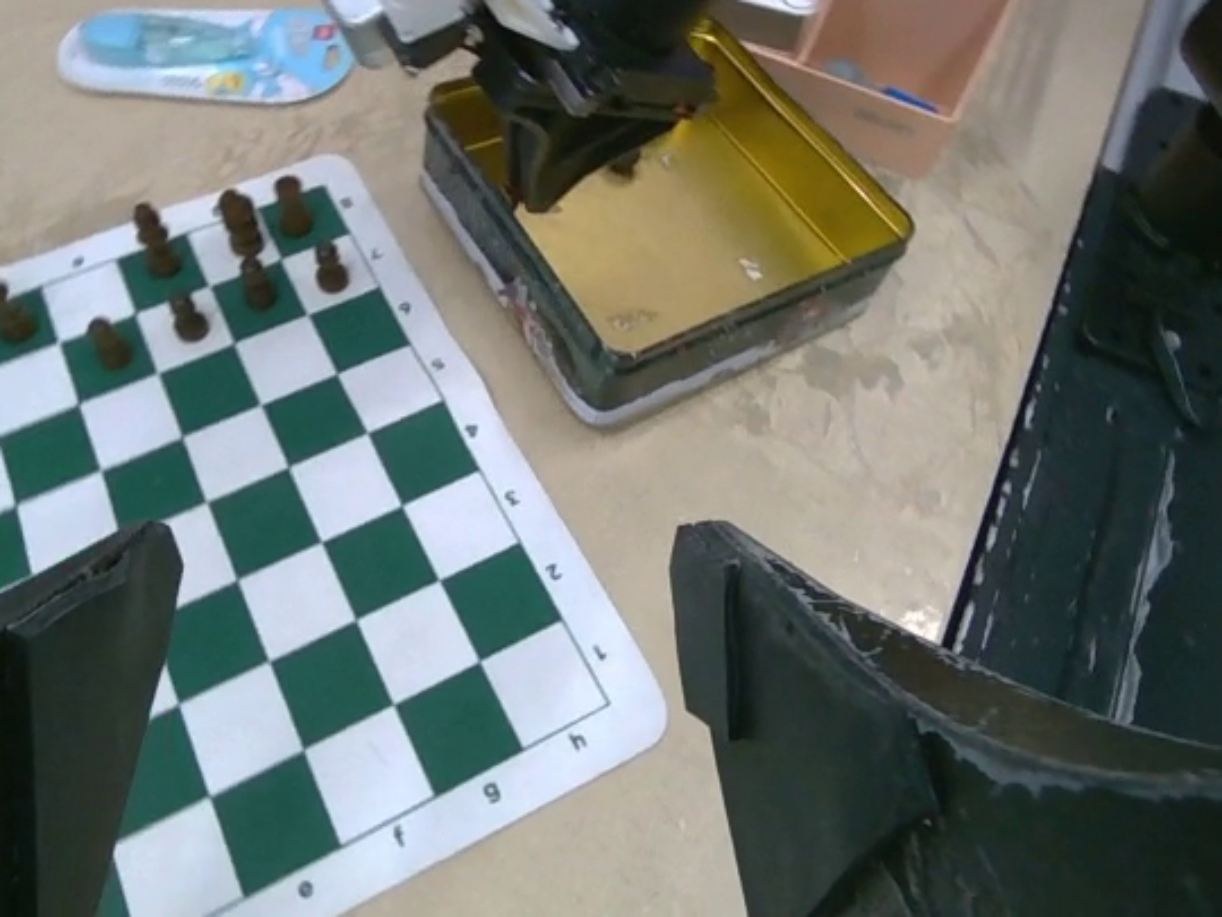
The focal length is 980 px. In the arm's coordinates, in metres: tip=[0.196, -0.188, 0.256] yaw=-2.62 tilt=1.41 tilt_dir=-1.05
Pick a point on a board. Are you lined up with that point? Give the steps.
Board: at (410, 684)
Where the gripper would land if lowered straight down: (470, 822)
Error right in the image ≈ -0.024 m
Error up in the image ≈ 0.049 m
Image right, in the arm's axes = (cos(yaw), sin(yaw)) = (cos(-2.62), sin(-2.62)) = (-0.867, -0.498)
Image up, in the arm's axes = (-sin(yaw), cos(yaw)) = (0.498, -0.867)
Move = error right * image right + error up * image up = -0.024 * (-0.867, -0.498) + 0.049 * (0.498, -0.867) = (0.045, -0.031) m
Target = tip + move = (0.196, -0.188) + (0.045, -0.031) = (0.241, -0.219) m
Length of the move = sqrt(0.045^2 + (-0.031)^2) = 0.055 m
Lined up (within 0.02 m)? 0.055 >= 0.02, so no
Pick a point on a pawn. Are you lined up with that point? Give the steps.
Pawn: at (329, 272)
Where the gripper would land if lowered straight down: (470, 822)
Error right in the image ≈ -0.068 m
Error up in the image ≈ 0.241 m
Image right, in the arm's axes = (cos(yaw), sin(yaw)) = (cos(-2.62), sin(-2.62)) = (-0.867, -0.498)
Image up, in the arm's axes = (-sin(yaw), cos(yaw)) = (0.498, -0.867)
Move = error right * image right + error up * image up = -0.068 * (-0.867, -0.498) + 0.241 * (0.498, -0.867) = (0.179, -0.175) m
Target = tip + move = (0.196, -0.188) + (0.179, -0.175) = (0.375, -0.363) m
Length of the move = sqrt(0.179^2 + (-0.175)^2) = 0.250 m
Lined up (within 0.02 m)? 0.250 >= 0.02, so no
